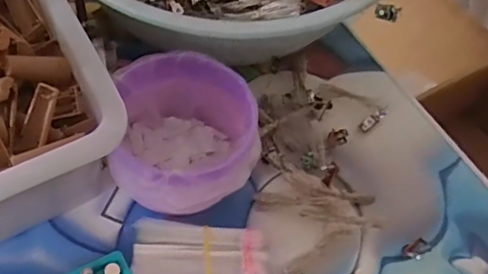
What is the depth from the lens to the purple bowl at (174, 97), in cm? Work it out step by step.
Edges: (183, 51), (183, 214)
True size across the view ≈ 12.4 cm
Apparent size = 214 - 51 = 163 px
Focal length ≈ 500 px
Distance = focal length * true size / apparent size = 500 * 12.4 / 163 = 38.0 cm
